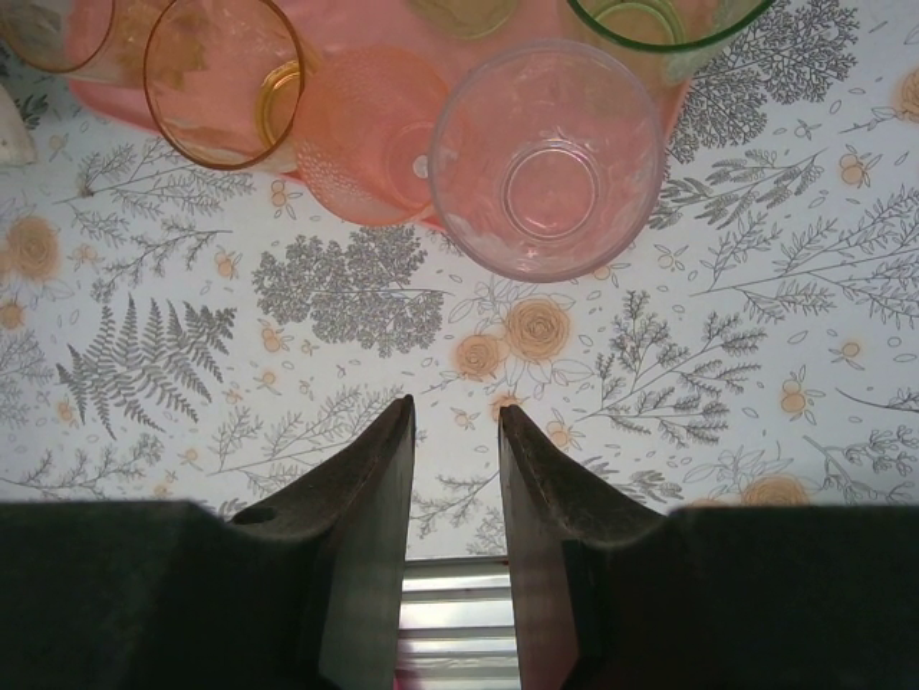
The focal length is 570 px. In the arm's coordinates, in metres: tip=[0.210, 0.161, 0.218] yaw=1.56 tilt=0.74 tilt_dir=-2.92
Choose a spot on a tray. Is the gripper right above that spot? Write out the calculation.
Tray: pixel (333, 25)
Going straight down, the gripper lands at: (529, 322)
Offset right in the image ≈ -0.119 m
Offset up in the image ≈ 0.179 m
Image right, in the arm's axes = (cos(yaw), sin(yaw)) = (cos(1.56), sin(1.56)) = (0.011, 1.000)
Image up, in the arm's axes = (-sin(yaw), cos(yaw)) = (-1.000, 0.011)
Move = offset right × image right + offset up × image up = -0.119 × (0.011, 1.000) + 0.179 × (-1.000, 0.011) = (-0.180, -0.117) m
Goal = tip + move = (0.210, 0.161) + (-0.180, -0.117) = (0.030, 0.044) m
Distance to move = √((-0.180)² + (-0.117)²) = 0.215 m
Lined up (within 0.02 m)? 0.215 ≥ 0.02, so no
